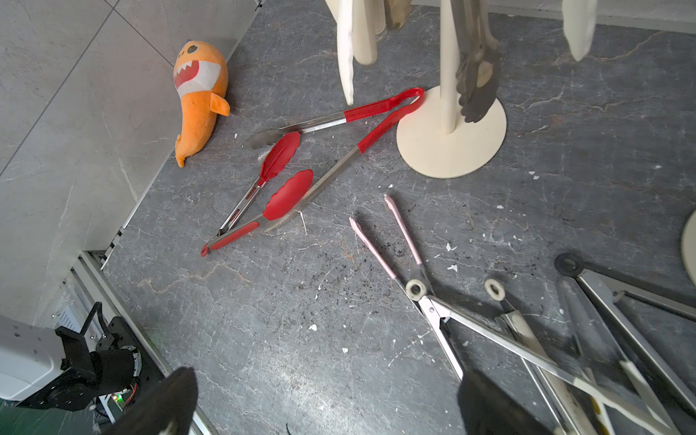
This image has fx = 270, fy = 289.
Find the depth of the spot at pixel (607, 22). 37.3 cm
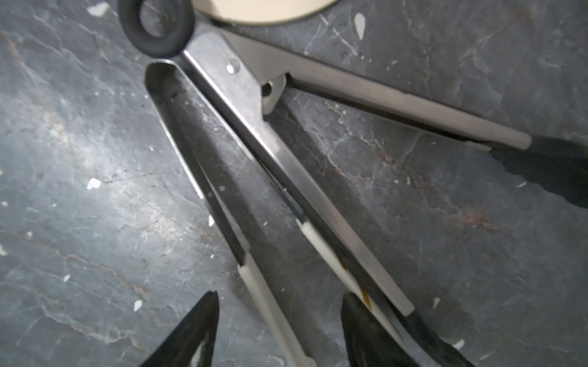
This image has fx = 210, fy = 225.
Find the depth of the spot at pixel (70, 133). 8.1 cm
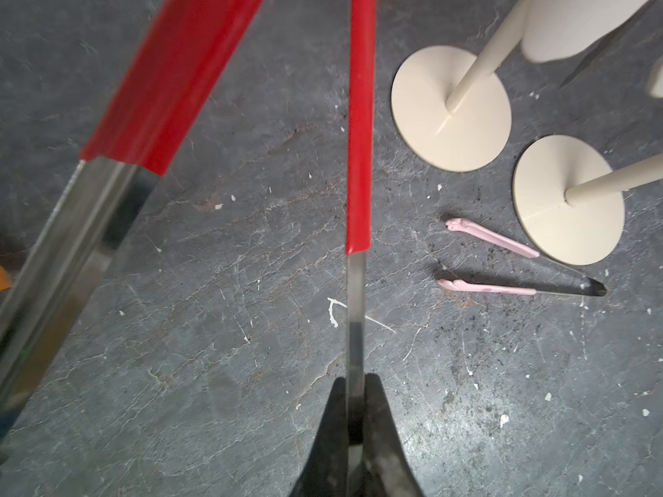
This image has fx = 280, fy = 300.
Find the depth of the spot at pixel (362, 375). 7.8 cm
